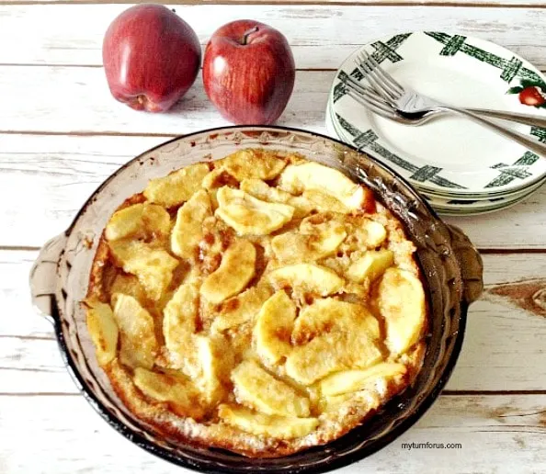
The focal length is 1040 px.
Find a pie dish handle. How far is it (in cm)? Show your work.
Location: (46, 276)
Endpoints: (41, 314), (53, 237)
Size in pixels = sqrt((53 - 41)^2 + (314 - 237)^2) = 78 px
Physical size ≈ 4.7 cm
Depth = focal length * physical size / size in pixels = 1040 * 4.7 / 78 = 62.7 cm
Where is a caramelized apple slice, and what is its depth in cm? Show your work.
Location: (267, 423)
Endpoints: (219, 414), (313, 429)
Size in pixels = sqrt((313 - 219)^2 + (429 - 414)^2) = 95 px
Physical size ≈ 5.5 cm
Depth = focal length * physical size / size in pixels = 1040 * 5.5 / 95 = 60.2 cm
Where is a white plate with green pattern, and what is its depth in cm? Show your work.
Location: (459, 201)
Endpoints: (326, 128), (514, 205)
Size in pixels = sqrt((514 - 326)^2 + (205 - 128)^2) = 203 px
Physical size ≈ 14.2 cm
Depth = focal length * physical size / size in pixels = 1040 * 14.2 / 203 = 72.7 cm
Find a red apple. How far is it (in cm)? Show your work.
Location: (150, 57)
Endpoints: (148, 5), (152, 111)
Size in pixels = sqrt((152 - 148)^2 + (111 - 5)^2) = 106 px
Physical size ≈ 7.9 cm
Depth = focal length * physical size / size in pixels = 1040 * 7.9 / 106 = 77.5 cm
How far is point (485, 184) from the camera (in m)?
0.724
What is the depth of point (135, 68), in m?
0.755
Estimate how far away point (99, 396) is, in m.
0.590
